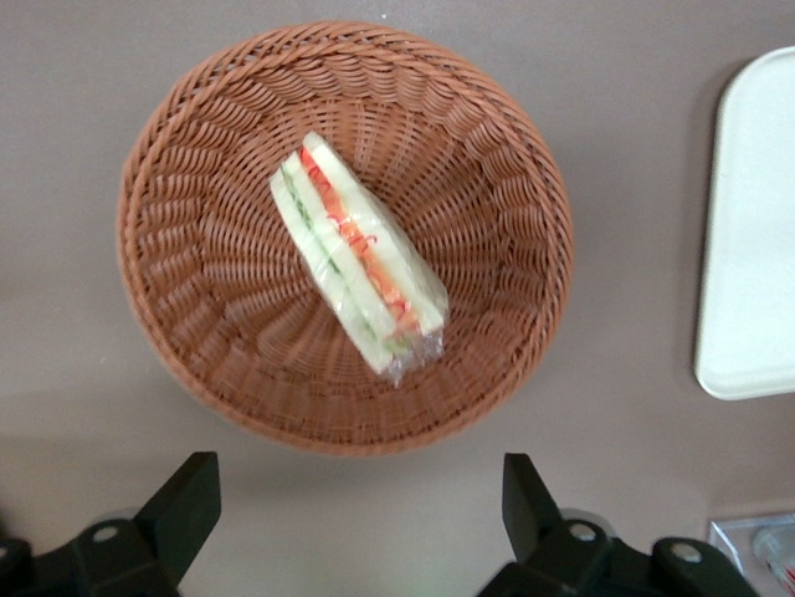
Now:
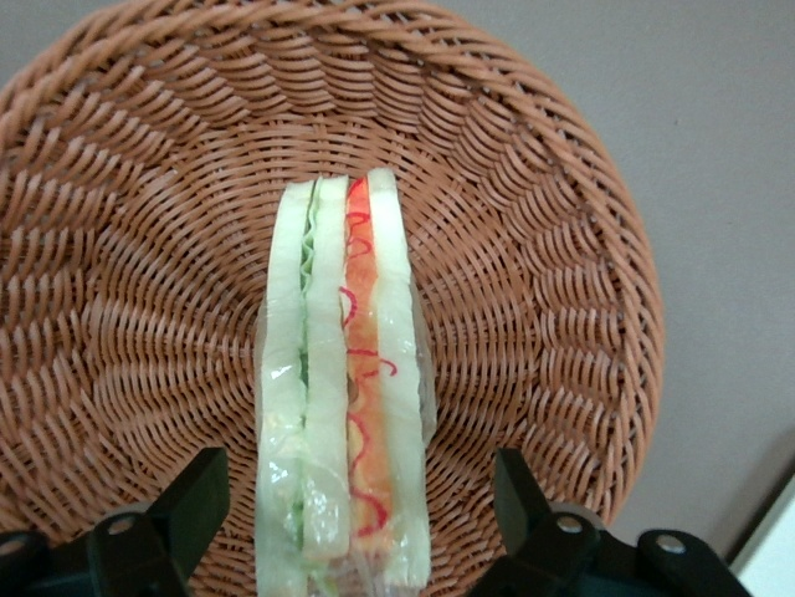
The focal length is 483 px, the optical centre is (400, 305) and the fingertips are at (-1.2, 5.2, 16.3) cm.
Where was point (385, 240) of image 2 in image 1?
[333, 174]
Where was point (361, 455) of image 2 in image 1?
[382, 287]
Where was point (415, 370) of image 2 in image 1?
[384, 230]
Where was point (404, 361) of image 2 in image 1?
[377, 230]
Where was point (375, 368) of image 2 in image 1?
[365, 243]
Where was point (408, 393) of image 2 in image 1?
[386, 245]
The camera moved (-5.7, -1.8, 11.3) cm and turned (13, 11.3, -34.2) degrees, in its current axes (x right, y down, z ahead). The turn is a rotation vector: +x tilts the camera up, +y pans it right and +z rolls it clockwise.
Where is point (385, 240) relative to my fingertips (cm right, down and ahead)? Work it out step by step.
Same point in image 1: (333, 174)
Lens distortion: small
With the camera's turn undone = (333, 174) rotated by (-13, -11.3, 34.2) degrees = (297, 236)
Disparity in x = 297 − 385 = -88 px
Pixels from centre = 297 − 400 = -103 px
Depth = (focal length × move right − pixels from centre × move ahead) ÷ disparity = (483 × (-5.7) − (-103) × 11.3) ÷ (-88) = (-2753.1 − (-1163.9)) ÷ (-88) = -1589.2 ÷ (-88) = 18.1 cm
Right of the camera = (x − centre x) × depth ÷ focal length = (385 − 400) × 18.1 ÷ 483 = -0.6 cm
Down from the camera = (y − centre y) × depth ÷ focal length = (240 − 305) × 18.1 ÷ 483 = -2.4 cm
Offset = (right, down, depth) − fingertips = (-0.6, -2.4, 18.1) − (-1.2, 5.2, 16.3) = (0.6, -7.6, 1.8) cm
Between the fingers? no
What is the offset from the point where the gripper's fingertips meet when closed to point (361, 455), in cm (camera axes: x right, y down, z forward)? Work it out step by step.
Same point in image 1: (382, 287)
Lens distortion: small
With the camera's turn undone = (382, 287) rotated by (-13, -11.3, 34.2) degrees = (270, 356)
Disparity in y = 356 − 455 = -99 px
Pixels from centre = 356 − 305 = 51 px
Depth = (focal length × move down − pixels from centre × move ahead) ÷ disparity = (483 × (-1.8) − 51 × 11.3) ÷ (-99) = (-869.4 − 576.3) ÷ (-99) = -1445.7 ÷ (-99) = 14.6 cm
Right of the camera = (x − centre x) × depth ÷ focal length = (361 − 400) × 14.6 ÷ 483 = -1.2 cm
Down from the camera = (y − centre y) × depth ÷ focal length = (455 − 305) × 14.6 ÷ 483 = 4.5 cm
Offset = (right, down, depth) − fingertips = (-1.2, 4.5, 14.6) − (-1.2, 5.2, 16.3) = (0.0, -0.7, -1.7) cm
Between the fingers? maybe
